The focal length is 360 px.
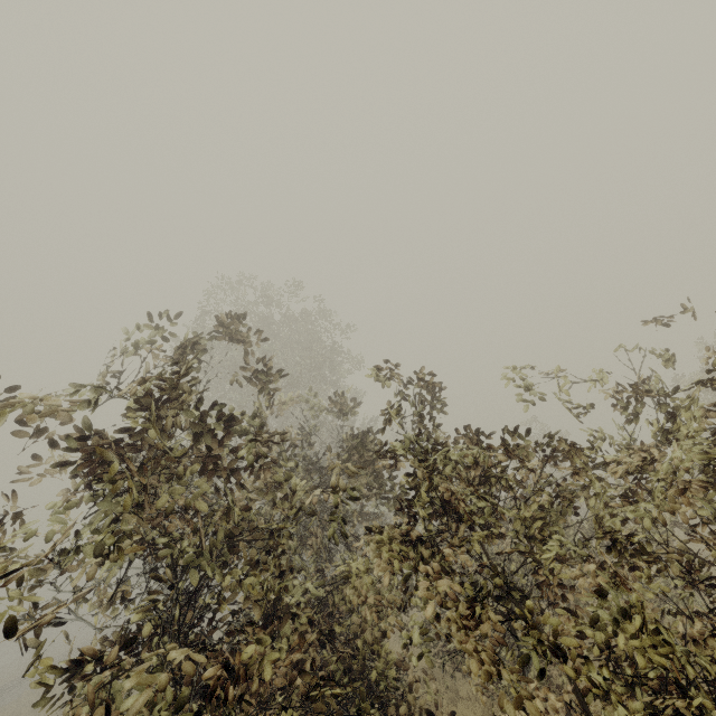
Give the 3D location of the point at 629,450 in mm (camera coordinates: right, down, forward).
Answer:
(3027, 1030, 3994)

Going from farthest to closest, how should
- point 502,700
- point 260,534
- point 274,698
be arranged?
point 274,698, point 260,534, point 502,700

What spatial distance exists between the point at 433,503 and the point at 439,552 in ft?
1.44

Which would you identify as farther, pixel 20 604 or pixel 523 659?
pixel 20 604

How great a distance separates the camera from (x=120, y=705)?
316 cm

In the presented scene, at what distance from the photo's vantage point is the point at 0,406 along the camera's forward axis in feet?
8.71

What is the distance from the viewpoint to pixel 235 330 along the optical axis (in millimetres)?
5504

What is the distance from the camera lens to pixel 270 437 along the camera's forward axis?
4.44m

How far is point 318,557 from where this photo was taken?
19.5ft

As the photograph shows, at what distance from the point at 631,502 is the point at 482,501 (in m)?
1.54

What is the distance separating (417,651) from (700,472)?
12410mm

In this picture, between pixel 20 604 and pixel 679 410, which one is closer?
pixel 20 604

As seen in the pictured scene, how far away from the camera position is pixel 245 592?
3762mm

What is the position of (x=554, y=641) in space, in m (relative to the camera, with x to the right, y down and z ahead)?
(1.32, 1.91, 2.41)

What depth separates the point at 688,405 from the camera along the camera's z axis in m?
3.30

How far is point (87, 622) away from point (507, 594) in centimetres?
373

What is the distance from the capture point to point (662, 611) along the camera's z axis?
143 inches

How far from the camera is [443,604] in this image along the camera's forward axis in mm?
2812

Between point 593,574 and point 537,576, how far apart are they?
24.1 inches

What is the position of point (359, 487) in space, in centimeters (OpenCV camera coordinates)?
(2, 117, 325)

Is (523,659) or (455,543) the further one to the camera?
(455,543)

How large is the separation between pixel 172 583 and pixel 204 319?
15072 millimetres

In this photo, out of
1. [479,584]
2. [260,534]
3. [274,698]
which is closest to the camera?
[479,584]
